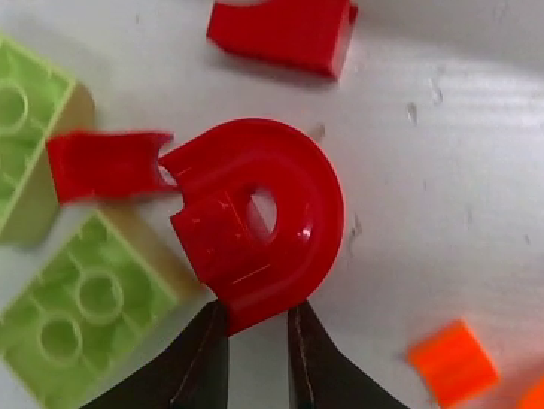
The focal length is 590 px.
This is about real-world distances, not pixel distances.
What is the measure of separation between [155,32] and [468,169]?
0.296 ft

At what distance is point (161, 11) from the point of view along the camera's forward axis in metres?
0.162

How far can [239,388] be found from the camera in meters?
0.157

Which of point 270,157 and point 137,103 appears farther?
point 137,103

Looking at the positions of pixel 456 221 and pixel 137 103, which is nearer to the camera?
pixel 456 221

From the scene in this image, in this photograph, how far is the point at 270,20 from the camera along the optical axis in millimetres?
139

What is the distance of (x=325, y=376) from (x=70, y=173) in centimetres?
7.9

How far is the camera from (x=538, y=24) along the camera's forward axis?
0.139 m

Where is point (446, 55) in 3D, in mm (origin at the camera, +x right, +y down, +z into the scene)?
(42, -36, 144)

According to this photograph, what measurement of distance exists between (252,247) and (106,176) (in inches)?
1.56

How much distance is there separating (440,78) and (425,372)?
0.072 m

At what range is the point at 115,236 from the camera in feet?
0.465

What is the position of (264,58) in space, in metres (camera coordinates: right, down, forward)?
(-0.002, -0.036, 0.149)

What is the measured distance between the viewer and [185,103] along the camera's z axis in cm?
16.1

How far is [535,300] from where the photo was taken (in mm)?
139

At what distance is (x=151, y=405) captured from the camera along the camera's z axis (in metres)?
0.082

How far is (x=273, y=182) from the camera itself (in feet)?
0.448

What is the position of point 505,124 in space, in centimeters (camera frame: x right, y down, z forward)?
(5.6, -1.9, 14.1)

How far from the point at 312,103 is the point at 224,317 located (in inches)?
2.32

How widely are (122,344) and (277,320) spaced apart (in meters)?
0.040

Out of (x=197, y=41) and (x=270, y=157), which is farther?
(x=197, y=41)
